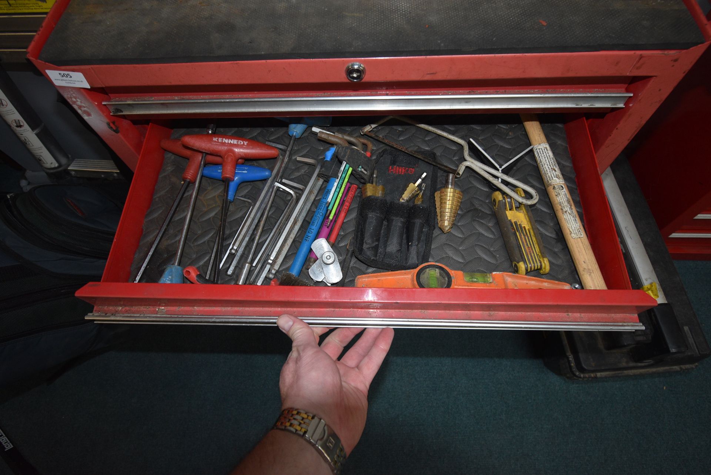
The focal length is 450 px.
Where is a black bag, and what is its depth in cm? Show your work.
Pixel: (394, 217)
Endpoints: (386, 268), (409, 155)
Apparent span = sqrt((409 - 386)**2 + (268 - 155)**2) = 115 px
Physical span ~ 12.6 cm
Depth = focal length * physical span / apparent span = 450 * 12.6 / 115 = 49.3 cm
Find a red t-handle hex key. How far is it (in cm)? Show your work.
Pixel: (230, 161)
Endpoints: (210, 278), (232, 136)
Apparent span = sqrt((232 - 210)**2 + (278 - 136)**2) = 144 px
Physical span ~ 16.7 cm
Depth = focal length * physical span / apparent span = 450 * 16.7 / 144 = 52.2 cm
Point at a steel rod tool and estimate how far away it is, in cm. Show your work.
Pixel: (186, 181)
Endpoints: (138, 281), (192, 150)
Apparent span = sqrt((192 - 138)**2 + (281 - 150)**2) = 142 px
Physical span ~ 16.6 cm
Depth = focal length * physical span / apparent span = 450 * 16.6 / 142 = 52.6 cm
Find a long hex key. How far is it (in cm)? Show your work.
Pixel: (191, 205)
Endpoints: (176, 264), (211, 124)
Apparent span = sqrt((211 - 176)**2 + (264 - 124)**2) = 144 px
Physical span ~ 16.1 cm
Depth = focal length * physical span / apparent span = 450 * 16.1 / 144 = 50.3 cm
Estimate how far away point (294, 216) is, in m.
0.510
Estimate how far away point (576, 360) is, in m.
0.610
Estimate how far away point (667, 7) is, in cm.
41.7
